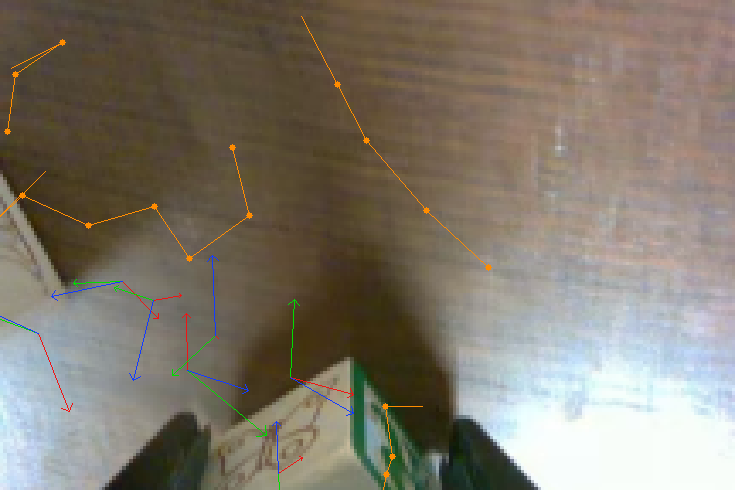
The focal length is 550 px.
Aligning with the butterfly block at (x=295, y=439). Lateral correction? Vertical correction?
left 0 cm / up 1 cm
